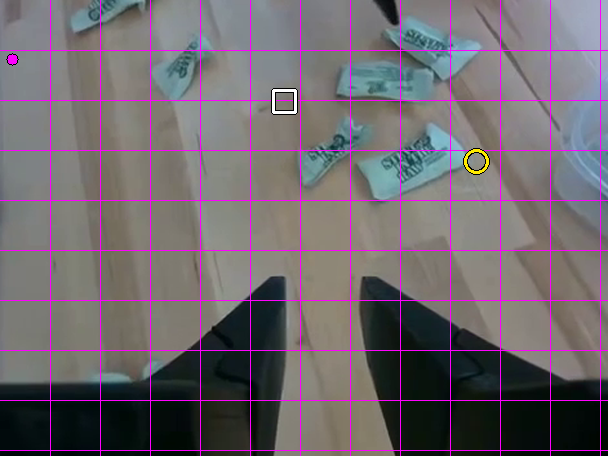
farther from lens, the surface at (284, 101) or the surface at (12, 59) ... the surface at (12, 59)
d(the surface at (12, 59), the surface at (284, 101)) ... 24 centimetres
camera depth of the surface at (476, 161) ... 25 centimetres
